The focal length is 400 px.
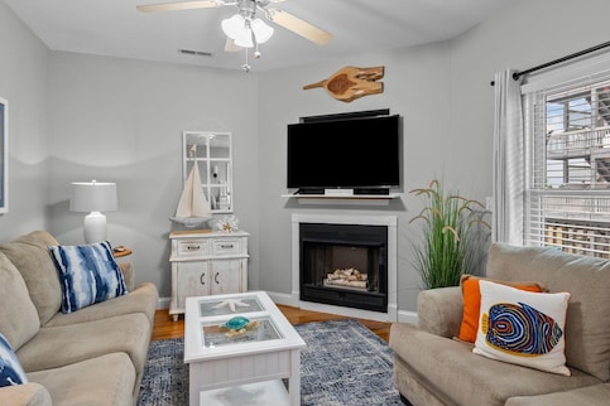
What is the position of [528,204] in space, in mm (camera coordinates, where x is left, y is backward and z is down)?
(-1612, -2875, 11)

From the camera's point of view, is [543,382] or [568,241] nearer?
[543,382]

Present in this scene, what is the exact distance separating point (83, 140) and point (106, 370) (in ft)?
9.50

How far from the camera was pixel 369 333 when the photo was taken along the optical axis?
351 centimetres

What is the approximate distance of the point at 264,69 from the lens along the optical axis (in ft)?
14.4

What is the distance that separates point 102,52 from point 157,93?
24.2 inches

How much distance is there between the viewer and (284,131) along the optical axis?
4360mm

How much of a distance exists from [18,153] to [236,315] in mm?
2223

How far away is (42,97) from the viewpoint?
12.0 ft

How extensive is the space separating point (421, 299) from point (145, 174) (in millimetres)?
3074

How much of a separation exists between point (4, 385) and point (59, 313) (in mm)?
1353

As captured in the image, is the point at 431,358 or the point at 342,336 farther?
the point at 342,336

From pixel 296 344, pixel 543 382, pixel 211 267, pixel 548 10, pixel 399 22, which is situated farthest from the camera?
pixel 211 267

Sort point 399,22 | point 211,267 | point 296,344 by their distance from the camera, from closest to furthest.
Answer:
1. point 296,344
2. point 399,22
3. point 211,267

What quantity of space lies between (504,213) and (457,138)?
915mm

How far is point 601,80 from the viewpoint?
2306 millimetres

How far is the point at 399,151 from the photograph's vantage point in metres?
3.82

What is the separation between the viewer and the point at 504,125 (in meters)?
2.84

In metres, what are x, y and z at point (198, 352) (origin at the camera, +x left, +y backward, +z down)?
(0.51, -1.96, 0.72)

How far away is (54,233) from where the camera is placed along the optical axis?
3.92 metres

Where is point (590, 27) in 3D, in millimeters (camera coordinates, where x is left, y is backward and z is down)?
(-1701, -2330, -1051)

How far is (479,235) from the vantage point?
3.31 m

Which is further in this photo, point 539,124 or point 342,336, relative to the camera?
point 342,336
